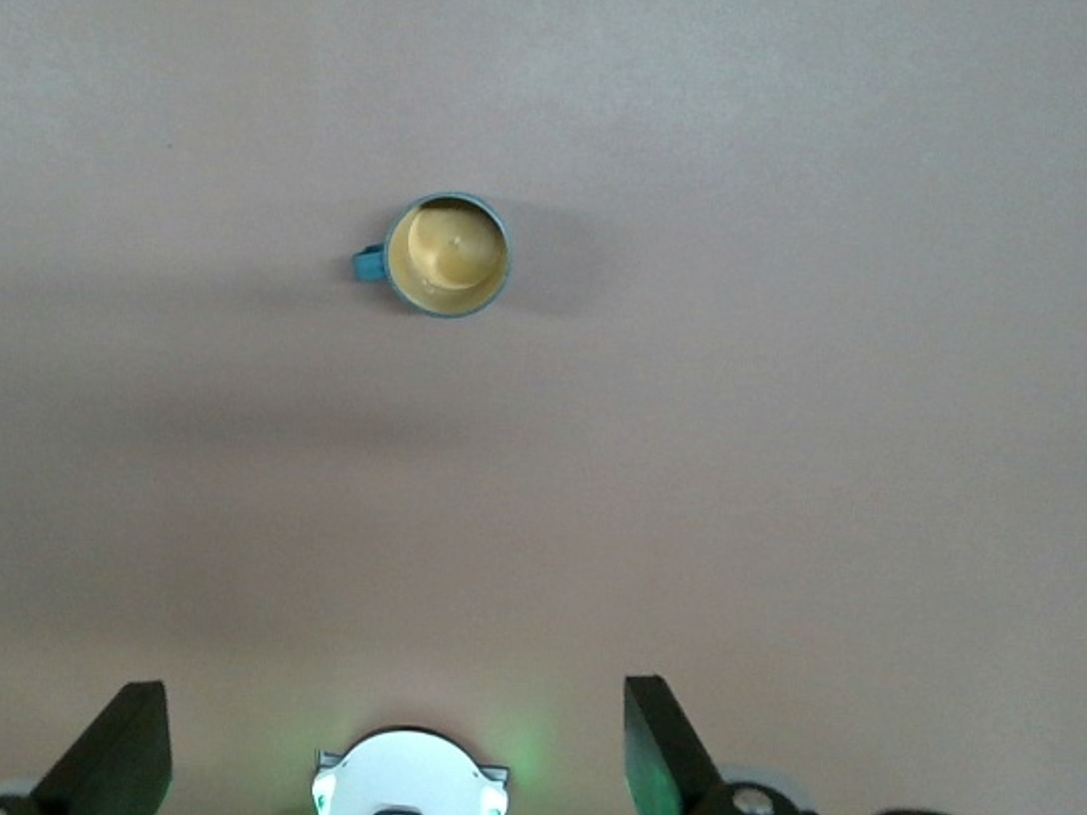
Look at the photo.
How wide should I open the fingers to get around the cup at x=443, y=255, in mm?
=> 92 mm.
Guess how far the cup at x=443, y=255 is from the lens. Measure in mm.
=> 592 mm.
